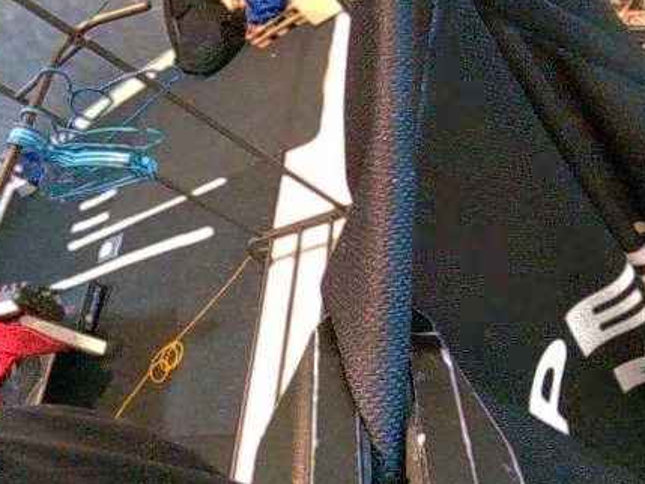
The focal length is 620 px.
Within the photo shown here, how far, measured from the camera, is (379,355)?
0.078 metres

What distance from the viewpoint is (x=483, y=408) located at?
7.5 cm

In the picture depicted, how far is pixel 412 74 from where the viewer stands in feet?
0.312

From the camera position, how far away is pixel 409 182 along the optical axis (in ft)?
0.287

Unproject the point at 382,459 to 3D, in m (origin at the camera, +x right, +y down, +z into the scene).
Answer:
(0.007, 0.026, 0.073)

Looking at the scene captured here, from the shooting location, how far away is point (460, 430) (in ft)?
0.237

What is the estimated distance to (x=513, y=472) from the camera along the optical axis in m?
0.069

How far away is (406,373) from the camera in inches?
3.09

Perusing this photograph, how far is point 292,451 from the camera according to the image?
0.235 ft

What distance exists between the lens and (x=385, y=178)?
86mm
